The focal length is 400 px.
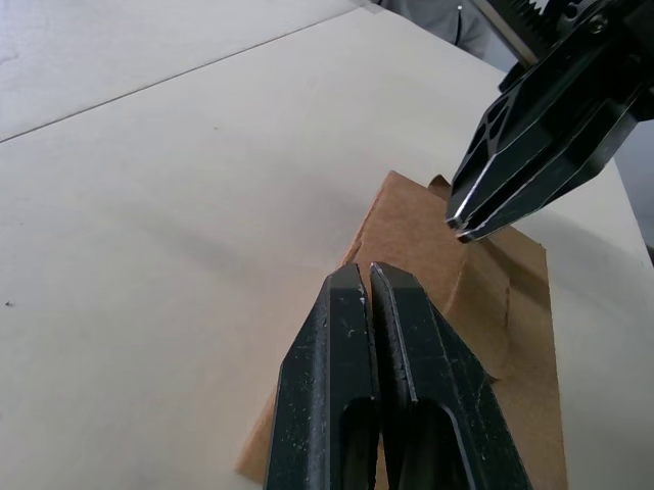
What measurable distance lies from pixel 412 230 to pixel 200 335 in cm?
8.2

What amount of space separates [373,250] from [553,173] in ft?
0.167

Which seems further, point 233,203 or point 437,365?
point 233,203

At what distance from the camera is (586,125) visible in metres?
0.104

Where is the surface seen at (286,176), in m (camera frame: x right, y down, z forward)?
(-0.022, -0.038, 0.225)

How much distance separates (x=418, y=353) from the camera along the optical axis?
0.062m

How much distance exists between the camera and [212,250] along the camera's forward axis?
173mm

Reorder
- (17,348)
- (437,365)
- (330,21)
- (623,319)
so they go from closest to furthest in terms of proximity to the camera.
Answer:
(437,365)
(17,348)
(623,319)
(330,21)

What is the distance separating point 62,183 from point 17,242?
0.117 ft

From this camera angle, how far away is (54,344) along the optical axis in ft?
0.423

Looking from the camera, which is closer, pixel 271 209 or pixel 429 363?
pixel 429 363

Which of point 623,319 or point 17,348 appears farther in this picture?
point 623,319

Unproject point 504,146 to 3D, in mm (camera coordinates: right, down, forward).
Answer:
(45, -25, 102)

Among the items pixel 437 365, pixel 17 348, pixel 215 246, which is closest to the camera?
pixel 437 365

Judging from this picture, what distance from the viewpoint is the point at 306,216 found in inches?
8.13

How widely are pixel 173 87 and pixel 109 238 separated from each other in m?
0.132

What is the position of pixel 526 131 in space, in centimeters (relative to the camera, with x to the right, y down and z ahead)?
(5.1, -2.9, 10.2)

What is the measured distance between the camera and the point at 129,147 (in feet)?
0.669

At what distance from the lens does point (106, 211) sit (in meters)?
0.173

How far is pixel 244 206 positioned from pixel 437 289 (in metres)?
0.114

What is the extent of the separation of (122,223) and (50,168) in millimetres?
45

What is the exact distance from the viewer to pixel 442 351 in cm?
6.3

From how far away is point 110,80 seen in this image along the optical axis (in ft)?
0.776
